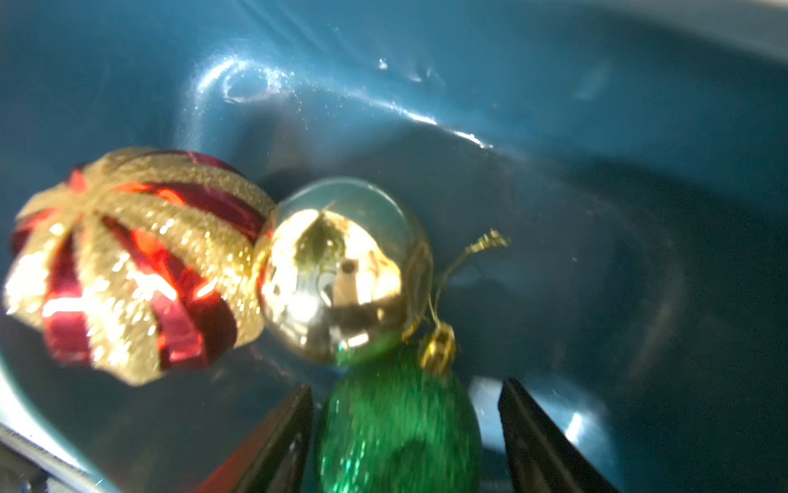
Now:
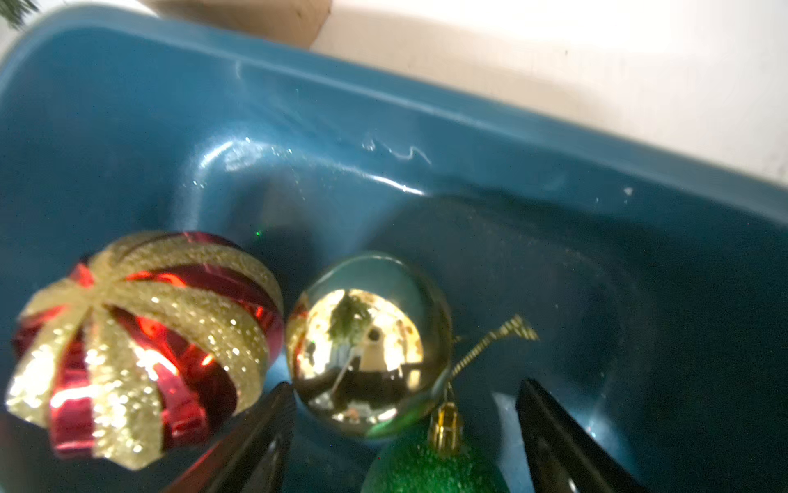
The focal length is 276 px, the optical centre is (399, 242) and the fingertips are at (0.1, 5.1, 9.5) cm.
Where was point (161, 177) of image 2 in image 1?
[159, 96]
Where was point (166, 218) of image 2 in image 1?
[167, 141]
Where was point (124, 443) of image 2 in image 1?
[121, 357]
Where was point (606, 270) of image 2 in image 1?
[637, 222]
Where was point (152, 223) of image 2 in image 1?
[153, 143]
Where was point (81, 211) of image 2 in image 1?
[79, 122]
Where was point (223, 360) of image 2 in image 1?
[222, 287]
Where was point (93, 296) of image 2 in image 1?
[84, 202]
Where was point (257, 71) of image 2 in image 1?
out of view
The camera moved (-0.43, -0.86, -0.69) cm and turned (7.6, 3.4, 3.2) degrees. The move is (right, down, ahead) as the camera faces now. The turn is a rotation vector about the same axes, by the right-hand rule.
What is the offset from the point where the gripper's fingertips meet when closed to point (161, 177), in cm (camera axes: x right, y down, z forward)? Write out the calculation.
In image 1: (159, 96)
Lens distortion: small, but non-square pixels can throw off triangulation
Depth: about 12.9 cm
Right of the camera: about -11.2 cm
Down from the camera: about -2.8 cm
Offset = (right, down, depth) - fingertips = (-11.2, -2.8, 12.9) - (0.1, 5.1, 9.5) = (-11.3, -7.9, 3.4) cm
Between the fingers? no
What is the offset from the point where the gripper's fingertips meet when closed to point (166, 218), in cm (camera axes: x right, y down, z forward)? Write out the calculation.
In image 1: (167, 141)
Lens distortion: small, but non-square pixels can throw off triangulation
Depth: about 13.9 cm
Right of the camera = (x - centre x) * depth / focal length = (166 - 399) * 13.9 / 276 = -11.7 cm
Down from the camera = (y - centre y) * depth / focal length = (218 - 242) * 13.9 / 276 = -1.2 cm
Offset = (right, down, depth) - fingertips = (-11.7, -1.2, 13.9) - (0.1, 5.1, 9.5) = (-11.8, -6.3, 4.4) cm
Between the fingers? no
